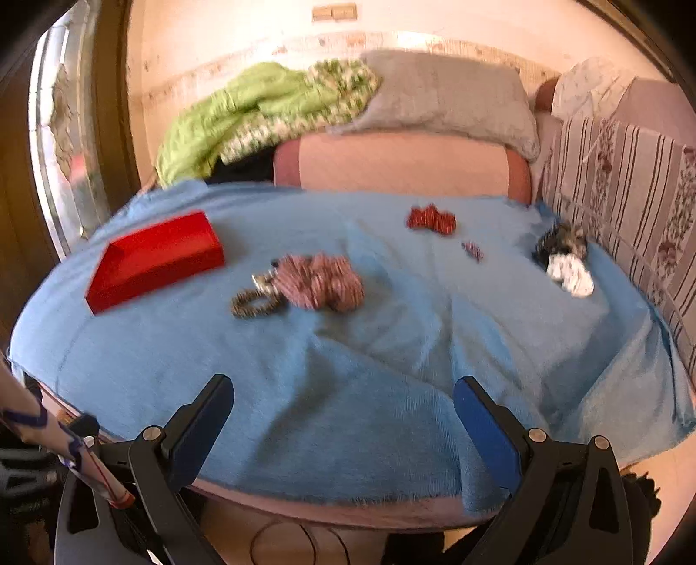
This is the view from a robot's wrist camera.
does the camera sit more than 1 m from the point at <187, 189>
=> No.
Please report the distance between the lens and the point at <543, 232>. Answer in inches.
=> Roughly 18.4 in.
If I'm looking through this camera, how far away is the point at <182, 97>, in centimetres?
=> Roughly 79.7 cm.
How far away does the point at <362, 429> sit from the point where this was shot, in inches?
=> Roughly 7.1 in.
